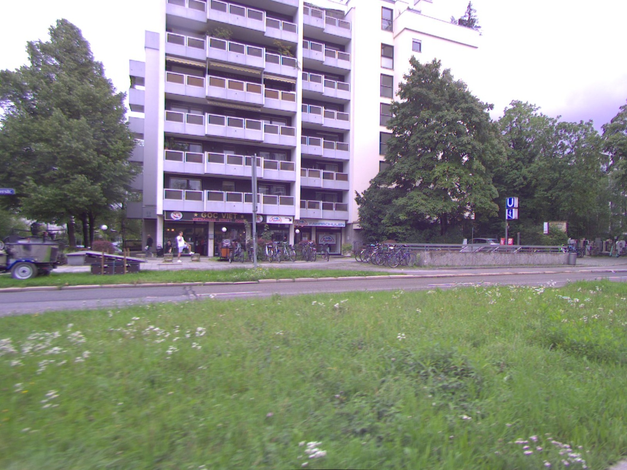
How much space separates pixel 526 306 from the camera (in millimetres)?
6359

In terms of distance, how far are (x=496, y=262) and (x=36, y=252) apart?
70.8 feet

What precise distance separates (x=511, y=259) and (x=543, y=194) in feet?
68.6

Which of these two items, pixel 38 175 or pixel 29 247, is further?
pixel 38 175

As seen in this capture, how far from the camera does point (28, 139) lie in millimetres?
26139

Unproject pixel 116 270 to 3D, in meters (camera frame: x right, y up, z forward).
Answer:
(-7.04, -1.21, 14.21)

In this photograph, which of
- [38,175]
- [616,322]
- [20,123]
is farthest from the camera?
[38,175]

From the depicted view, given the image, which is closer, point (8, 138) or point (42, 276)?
point (42, 276)

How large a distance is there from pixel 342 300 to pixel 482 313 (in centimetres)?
258

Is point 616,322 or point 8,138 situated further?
point 8,138

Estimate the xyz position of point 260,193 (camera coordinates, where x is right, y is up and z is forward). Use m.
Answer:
(-4.18, 3.21, 31.08)

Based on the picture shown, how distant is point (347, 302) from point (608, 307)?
482 centimetres

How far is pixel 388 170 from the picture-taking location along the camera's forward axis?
97.8ft

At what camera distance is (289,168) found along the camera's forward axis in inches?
1281

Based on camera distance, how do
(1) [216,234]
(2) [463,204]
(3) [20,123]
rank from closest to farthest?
(3) [20,123] → (2) [463,204] → (1) [216,234]

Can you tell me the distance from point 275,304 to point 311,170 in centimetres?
2951

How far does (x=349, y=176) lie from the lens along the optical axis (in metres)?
37.4

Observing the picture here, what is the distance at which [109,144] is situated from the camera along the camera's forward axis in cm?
2892

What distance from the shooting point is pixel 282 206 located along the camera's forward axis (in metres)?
32.3

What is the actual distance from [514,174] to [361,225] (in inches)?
729

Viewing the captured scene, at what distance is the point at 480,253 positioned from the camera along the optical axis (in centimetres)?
2138

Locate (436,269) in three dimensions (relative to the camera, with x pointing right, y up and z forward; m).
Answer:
(6.09, -1.62, 18.78)

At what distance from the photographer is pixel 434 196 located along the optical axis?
2815cm
